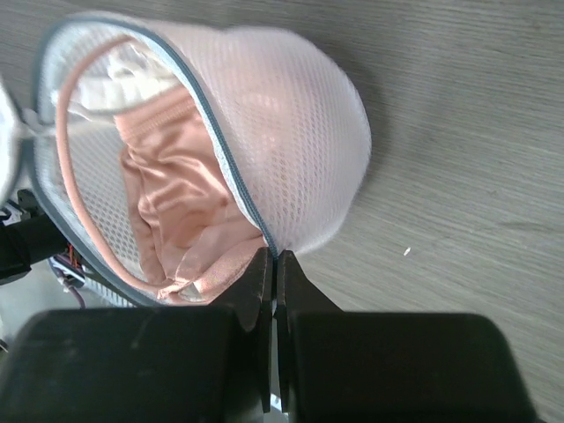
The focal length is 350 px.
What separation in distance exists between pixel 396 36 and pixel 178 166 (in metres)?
0.177

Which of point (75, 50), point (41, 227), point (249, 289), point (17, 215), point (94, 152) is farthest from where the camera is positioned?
point (17, 215)

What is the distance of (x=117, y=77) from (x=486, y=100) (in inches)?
9.20

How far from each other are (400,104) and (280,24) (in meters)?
0.117

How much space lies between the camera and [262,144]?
0.149 metres

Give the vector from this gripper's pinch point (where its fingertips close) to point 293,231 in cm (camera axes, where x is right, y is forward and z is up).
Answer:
(0.7, 0.2, 0.9)

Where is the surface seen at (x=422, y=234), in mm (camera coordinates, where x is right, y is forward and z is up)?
(113, 279, -19)

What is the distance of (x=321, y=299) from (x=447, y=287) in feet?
0.773

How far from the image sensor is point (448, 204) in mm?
263

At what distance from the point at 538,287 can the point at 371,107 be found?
0.182 meters

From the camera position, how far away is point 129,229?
0.208m

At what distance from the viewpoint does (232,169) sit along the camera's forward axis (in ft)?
0.446

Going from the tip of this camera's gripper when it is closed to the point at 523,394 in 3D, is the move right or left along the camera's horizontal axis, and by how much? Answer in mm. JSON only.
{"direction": "right", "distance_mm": 24}

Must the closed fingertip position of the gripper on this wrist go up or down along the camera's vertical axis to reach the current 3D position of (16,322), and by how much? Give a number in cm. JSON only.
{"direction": "down", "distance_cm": 21.4}

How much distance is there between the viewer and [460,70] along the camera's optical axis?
0.764 feet

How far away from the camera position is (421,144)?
0.848ft

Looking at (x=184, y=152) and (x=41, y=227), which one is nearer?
(x=184, y=152)

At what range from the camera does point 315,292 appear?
0.092 metres

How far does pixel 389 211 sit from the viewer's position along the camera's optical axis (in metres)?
0.285

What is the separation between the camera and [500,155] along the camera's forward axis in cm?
23.7

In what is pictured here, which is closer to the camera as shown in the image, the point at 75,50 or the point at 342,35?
the point at 75,50

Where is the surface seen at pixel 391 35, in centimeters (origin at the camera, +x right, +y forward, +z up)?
(7.8, 24.6, 12.6)

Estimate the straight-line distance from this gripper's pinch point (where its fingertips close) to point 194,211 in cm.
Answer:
7.6

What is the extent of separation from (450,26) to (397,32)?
34 mm

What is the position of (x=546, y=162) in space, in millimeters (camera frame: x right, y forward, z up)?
(175, 227, 32)

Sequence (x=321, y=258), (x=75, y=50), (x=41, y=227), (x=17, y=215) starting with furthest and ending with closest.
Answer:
(x=17, y=215)
(x=41, y=227)
(x=321, y=258)
(x=75, y=50)

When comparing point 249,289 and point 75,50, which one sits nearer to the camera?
point 249,289
